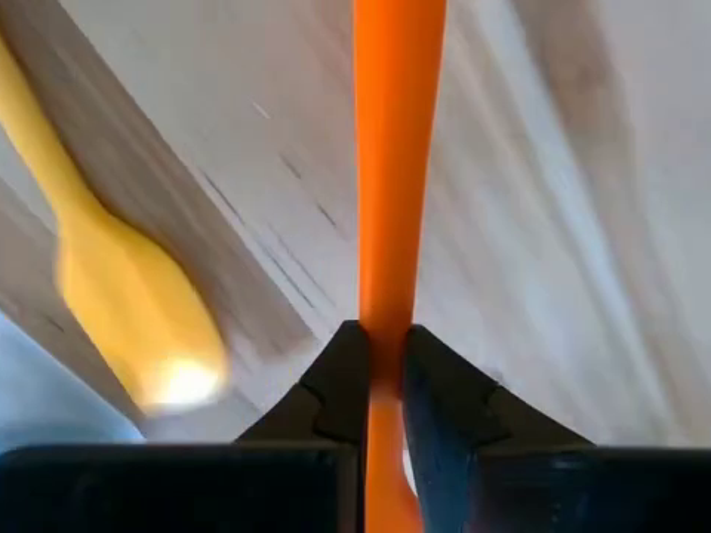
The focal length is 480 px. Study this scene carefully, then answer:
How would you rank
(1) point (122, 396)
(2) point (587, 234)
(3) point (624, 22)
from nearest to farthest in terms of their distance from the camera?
1. (3) point (624, 22)
2. (2) point (587, 234)
3. (1) point (122, 396)

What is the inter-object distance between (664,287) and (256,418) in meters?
0.132

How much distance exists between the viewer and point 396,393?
0.101 metres

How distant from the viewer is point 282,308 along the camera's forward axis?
141 millimetres

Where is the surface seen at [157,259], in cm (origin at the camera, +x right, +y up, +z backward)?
(-5.4, 0.2, -12.9)

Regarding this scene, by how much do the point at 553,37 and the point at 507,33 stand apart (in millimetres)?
11

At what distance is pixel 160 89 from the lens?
0.376ft

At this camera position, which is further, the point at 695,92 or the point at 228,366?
the point at 228,366

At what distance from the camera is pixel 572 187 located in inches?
5.02

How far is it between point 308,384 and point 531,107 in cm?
8.8

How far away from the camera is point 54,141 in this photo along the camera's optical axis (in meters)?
0.116

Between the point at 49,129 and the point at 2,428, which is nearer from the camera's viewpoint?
the point at 49,129

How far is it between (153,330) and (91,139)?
54mm

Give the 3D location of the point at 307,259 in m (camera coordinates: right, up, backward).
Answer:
(-0.014, 0.002, -0.135)

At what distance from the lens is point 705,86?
0.117 meters

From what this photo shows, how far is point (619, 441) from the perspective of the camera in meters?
0.167

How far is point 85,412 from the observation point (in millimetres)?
157

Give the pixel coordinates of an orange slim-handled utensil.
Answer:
(394, 176)
